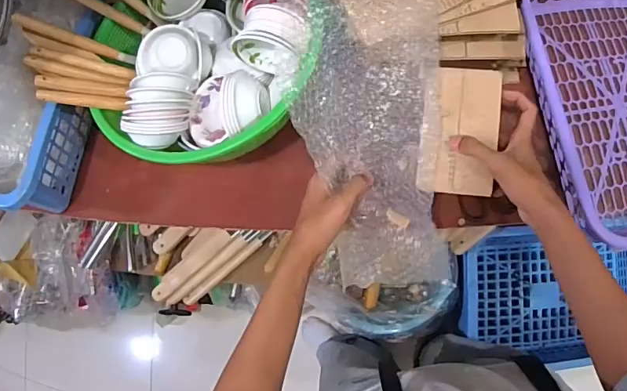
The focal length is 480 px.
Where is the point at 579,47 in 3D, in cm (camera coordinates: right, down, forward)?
(41.2, -21.9, 64.2)

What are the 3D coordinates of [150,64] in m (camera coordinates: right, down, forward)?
(-0.205, -0.154, 0.558)

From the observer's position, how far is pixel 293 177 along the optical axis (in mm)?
655

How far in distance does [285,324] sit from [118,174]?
15.93 inches

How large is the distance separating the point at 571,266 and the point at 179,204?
533 millimetres

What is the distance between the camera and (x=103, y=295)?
3.604 feet

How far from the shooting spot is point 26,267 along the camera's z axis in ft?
3.373

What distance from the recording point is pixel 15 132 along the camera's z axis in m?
0.650

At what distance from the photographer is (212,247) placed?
40.95 inches

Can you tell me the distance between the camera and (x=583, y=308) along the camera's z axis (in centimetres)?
41.7

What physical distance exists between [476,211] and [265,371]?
0.338m

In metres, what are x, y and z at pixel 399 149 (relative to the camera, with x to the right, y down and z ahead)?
(0.092, -0.049, 0.509)

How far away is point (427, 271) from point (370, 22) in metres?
0.581

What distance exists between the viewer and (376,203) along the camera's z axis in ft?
1.822

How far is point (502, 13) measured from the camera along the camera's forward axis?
51.1cm

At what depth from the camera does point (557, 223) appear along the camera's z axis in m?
0.434
